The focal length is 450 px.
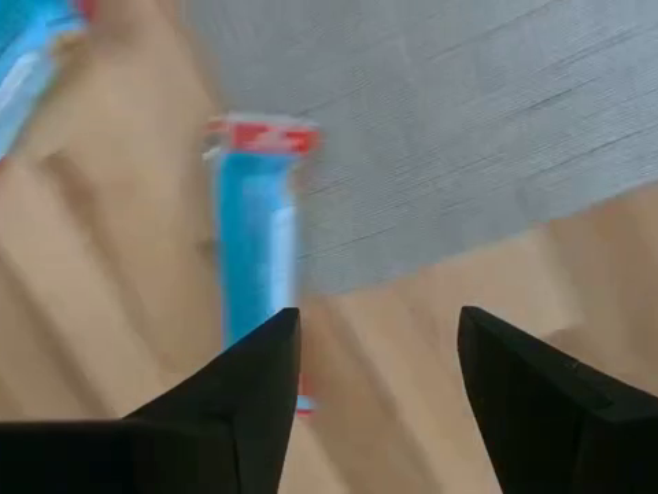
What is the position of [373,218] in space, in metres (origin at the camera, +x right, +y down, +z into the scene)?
(0.019, -0.012, 0.189)

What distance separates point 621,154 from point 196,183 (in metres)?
0.17

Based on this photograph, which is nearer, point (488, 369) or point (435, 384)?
point (488, 369)

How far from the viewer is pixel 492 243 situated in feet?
0.61

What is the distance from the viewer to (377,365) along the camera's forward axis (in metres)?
0.21

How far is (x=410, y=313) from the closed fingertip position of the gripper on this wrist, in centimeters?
9.5

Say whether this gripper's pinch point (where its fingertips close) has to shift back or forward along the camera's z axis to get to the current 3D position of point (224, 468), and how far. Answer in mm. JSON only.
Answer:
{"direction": "back", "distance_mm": 54}

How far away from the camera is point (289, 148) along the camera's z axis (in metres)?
0.18

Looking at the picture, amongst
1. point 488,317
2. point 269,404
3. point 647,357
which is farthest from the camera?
point 647,357

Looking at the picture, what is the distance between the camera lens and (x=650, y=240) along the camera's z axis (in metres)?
0.18

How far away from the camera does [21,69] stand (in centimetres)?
16.9

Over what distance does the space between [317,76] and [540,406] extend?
0.15m

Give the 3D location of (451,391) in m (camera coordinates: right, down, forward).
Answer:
(0.059, 0.069, 0.209)

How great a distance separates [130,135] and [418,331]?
0.15 m

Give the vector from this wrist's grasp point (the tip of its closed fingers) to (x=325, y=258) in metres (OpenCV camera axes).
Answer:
(-0.014, -0.014, 0.088)

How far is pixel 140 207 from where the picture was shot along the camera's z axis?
0.20 m

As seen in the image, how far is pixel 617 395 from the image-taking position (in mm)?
61

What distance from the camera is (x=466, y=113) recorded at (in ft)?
0.57

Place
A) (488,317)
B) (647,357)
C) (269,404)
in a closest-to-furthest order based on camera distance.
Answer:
(269,404) → (488,317) → (647,357)

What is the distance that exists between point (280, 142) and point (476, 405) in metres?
0.13

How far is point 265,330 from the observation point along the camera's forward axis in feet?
0.30

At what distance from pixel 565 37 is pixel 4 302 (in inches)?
10.92

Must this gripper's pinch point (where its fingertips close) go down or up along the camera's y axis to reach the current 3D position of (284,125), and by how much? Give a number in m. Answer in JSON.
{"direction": "up", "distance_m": 0.069}

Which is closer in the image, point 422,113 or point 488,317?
point 488,317

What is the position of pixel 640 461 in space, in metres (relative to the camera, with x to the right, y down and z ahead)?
(0.035, 0.024, 0.048)

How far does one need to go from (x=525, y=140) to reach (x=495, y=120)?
1.5 centimetres

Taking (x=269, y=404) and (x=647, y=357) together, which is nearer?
(x=269, y=404)
